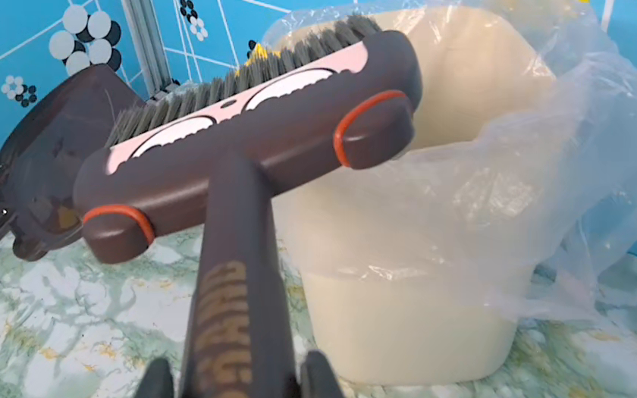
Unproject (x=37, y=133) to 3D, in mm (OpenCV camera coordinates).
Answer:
(-254, -53, 426)

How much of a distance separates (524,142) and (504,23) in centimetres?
16.7

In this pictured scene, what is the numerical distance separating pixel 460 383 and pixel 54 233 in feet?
1.249

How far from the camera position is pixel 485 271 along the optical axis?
0.355m

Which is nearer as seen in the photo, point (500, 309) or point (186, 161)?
point (186, 161)

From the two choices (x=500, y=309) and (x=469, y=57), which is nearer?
(x=500, y=309)

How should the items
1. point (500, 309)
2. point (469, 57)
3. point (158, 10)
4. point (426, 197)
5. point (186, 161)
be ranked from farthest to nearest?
point (158, 10)
point (469, 57)
point (500, 309)
point (426, 197)
point (186, 161)

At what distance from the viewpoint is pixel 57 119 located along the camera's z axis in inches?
16.80

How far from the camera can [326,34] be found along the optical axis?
0.598 ft

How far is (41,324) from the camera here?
0.590m

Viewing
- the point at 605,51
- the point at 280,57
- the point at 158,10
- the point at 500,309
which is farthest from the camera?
the point at 158,10

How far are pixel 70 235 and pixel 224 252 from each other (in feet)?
1.035

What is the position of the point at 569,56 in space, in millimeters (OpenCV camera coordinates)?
(162, -91, 359)

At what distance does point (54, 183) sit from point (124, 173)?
0.285 meters

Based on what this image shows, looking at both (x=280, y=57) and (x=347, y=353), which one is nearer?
(x=280, y=57)

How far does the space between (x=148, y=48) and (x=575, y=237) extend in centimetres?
75.9

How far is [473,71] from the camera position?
0.473 meters

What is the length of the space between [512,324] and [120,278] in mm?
422

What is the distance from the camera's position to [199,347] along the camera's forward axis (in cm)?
9.1

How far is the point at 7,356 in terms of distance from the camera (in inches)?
22.13

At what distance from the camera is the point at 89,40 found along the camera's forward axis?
81.8 cm

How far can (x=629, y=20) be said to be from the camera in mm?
481

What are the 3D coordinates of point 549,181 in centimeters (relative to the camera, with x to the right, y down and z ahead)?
(12.3, -1.3, 31.2)
